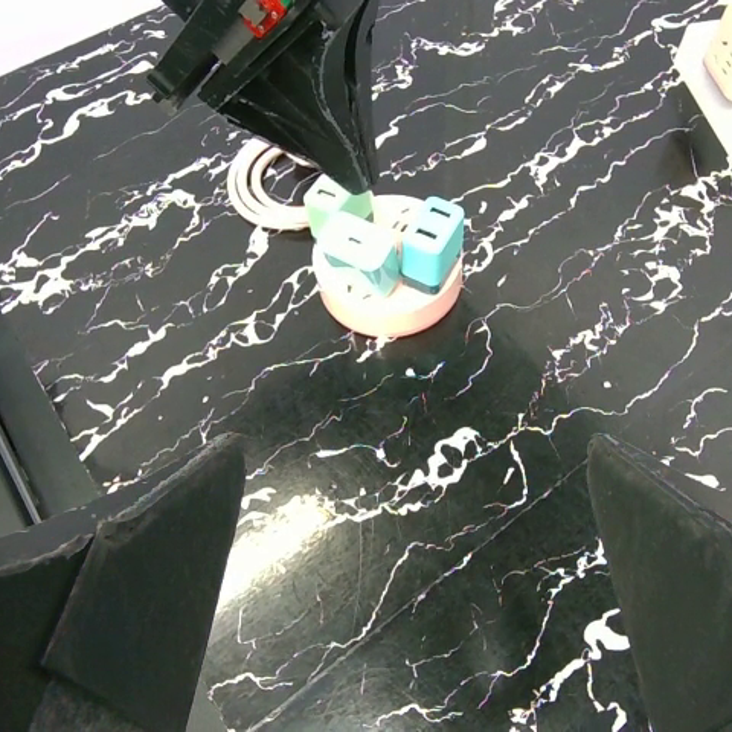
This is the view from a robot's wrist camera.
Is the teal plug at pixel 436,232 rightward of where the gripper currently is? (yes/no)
Yes.
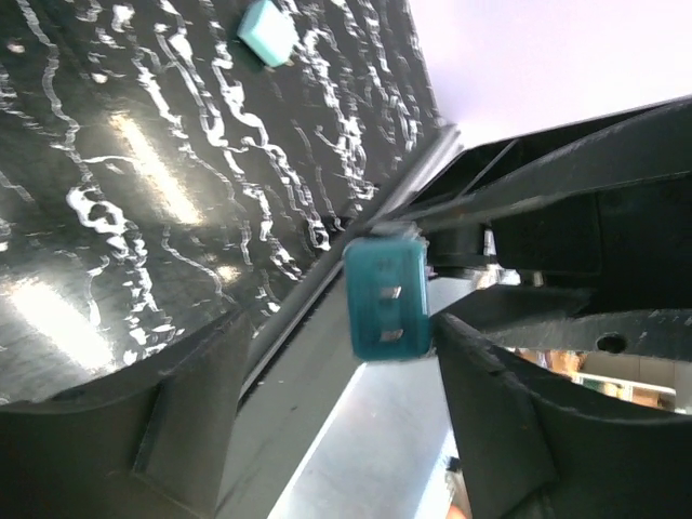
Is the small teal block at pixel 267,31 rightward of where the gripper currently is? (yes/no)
No.
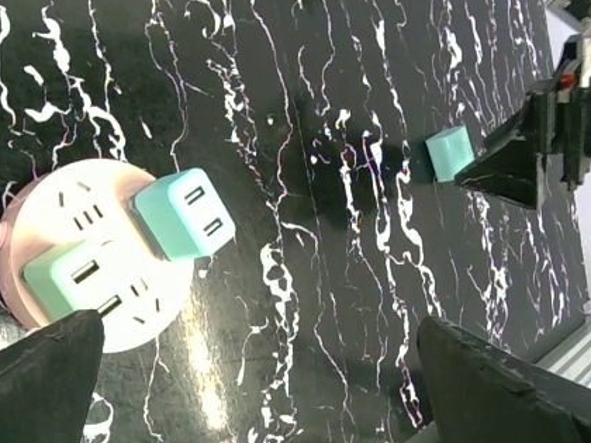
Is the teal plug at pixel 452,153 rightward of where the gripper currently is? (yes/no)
Yes.
